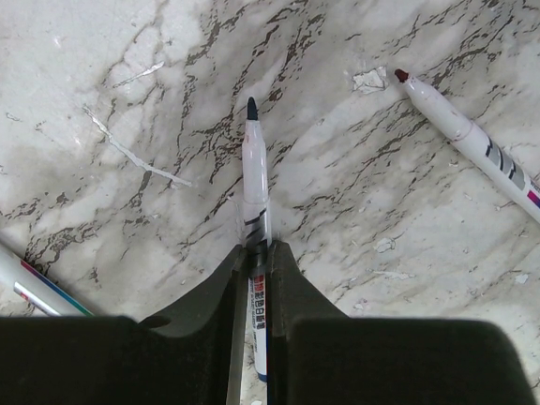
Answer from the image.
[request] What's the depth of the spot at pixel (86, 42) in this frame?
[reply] 0.110 m
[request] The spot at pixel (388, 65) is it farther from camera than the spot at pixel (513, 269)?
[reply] no
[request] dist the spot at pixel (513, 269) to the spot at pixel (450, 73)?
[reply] 0.100 m
